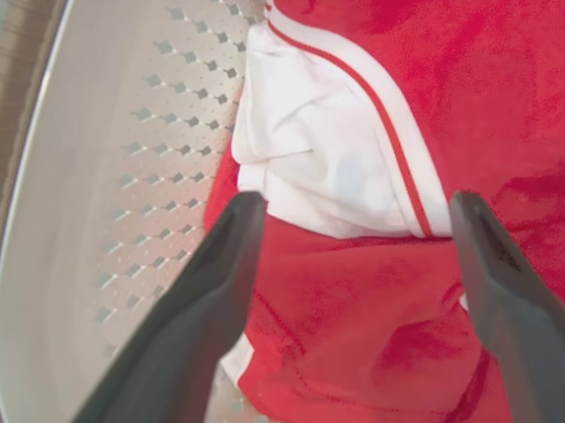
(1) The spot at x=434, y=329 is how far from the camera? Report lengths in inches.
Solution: 6.6
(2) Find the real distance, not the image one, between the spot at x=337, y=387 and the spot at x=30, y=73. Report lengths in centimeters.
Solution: 14.5
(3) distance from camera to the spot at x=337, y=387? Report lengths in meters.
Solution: 0.177
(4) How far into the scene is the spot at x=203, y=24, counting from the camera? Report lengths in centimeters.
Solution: 21.4
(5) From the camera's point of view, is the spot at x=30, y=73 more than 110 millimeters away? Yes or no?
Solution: Yes.
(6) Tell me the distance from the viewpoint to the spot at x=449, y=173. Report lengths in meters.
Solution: 0.161
